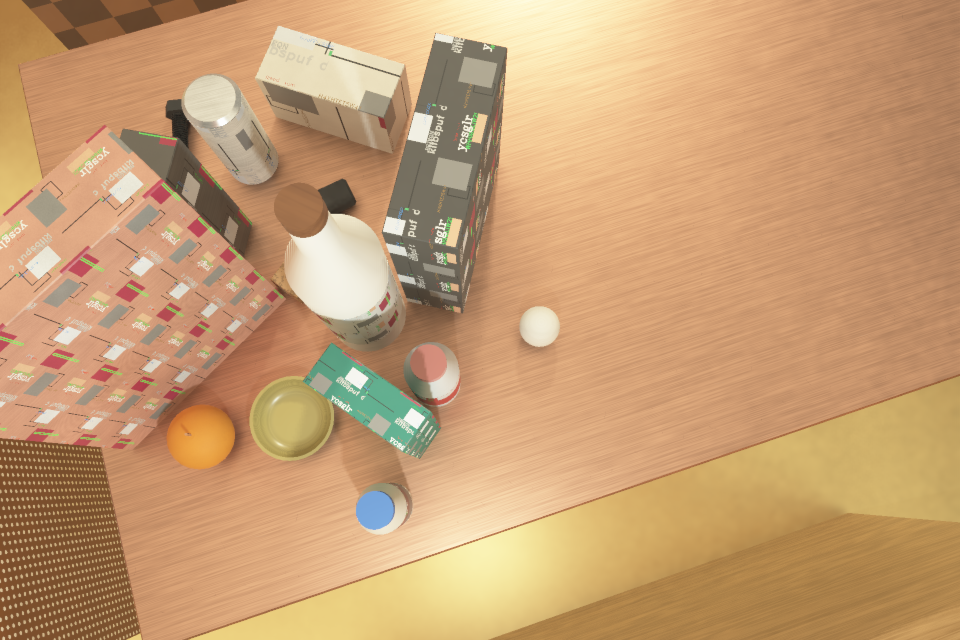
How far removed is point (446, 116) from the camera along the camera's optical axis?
0.56 metres

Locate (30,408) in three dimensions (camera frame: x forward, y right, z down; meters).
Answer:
(0.517, -0.316, 0.062)

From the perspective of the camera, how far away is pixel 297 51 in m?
0.72

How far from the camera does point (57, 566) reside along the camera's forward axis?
3.553 feet

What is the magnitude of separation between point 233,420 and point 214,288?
0.17 metres

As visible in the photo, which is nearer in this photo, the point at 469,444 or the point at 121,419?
the point at 121,419

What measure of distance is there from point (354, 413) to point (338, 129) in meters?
0.35

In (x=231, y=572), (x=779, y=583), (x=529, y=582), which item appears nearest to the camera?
(x=231, y=572)

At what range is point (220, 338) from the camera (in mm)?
687

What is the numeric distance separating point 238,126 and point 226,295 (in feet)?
0.51

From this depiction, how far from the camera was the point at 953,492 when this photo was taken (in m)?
1.55

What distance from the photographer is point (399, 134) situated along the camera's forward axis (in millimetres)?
781

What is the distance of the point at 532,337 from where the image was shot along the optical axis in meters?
0.71

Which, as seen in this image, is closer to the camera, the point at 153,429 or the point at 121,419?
the point at 121,419

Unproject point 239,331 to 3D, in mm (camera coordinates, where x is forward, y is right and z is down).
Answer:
(711, -232, 11)

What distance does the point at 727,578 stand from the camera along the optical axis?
1327mm

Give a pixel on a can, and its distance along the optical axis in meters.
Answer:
(230,128), 0.655 meters

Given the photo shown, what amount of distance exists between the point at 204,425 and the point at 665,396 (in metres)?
0.44
